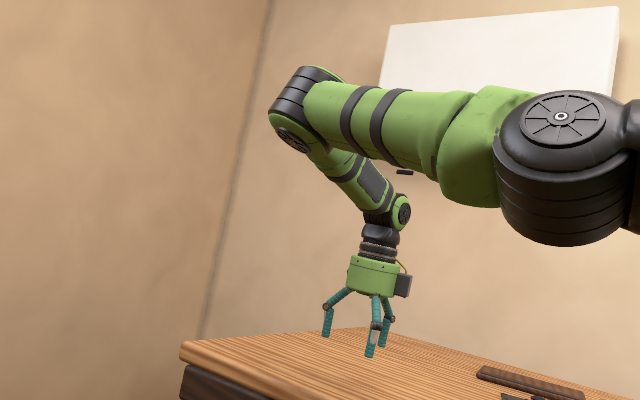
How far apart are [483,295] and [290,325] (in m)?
0.934

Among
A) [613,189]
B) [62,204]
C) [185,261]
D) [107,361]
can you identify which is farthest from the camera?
[185,261]

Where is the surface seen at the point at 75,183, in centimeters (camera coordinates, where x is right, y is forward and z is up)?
(-98.6, 196.9, 6.7)

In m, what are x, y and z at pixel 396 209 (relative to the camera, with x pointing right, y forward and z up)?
(0.122, 0.776, -0.015)

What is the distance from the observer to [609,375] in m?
1.686

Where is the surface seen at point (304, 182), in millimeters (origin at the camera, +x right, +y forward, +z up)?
(-79, 2490, 89)

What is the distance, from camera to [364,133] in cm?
47.6

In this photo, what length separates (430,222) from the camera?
6.930ft

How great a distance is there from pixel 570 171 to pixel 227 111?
2.460m

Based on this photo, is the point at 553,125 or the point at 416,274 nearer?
the point at 553,125

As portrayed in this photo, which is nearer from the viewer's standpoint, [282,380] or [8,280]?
[282,380]

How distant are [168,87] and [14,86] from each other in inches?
27.03

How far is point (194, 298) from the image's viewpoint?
2.595 m

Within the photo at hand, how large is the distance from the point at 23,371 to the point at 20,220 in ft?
1.932

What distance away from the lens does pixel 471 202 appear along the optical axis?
0.412 meters

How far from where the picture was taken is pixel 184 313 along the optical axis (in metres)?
2.547

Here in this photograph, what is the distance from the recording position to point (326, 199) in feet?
7.887

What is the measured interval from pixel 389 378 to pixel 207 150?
1820 mm

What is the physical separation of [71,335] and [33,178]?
2.214 feet

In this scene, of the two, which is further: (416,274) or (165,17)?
(165,17)

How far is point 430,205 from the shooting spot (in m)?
2.126

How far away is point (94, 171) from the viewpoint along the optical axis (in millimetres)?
2033

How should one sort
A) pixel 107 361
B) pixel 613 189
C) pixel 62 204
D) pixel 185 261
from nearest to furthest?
pixel 613 189 < pixel 62 204 < pixel 107 361 < pixel 185 261
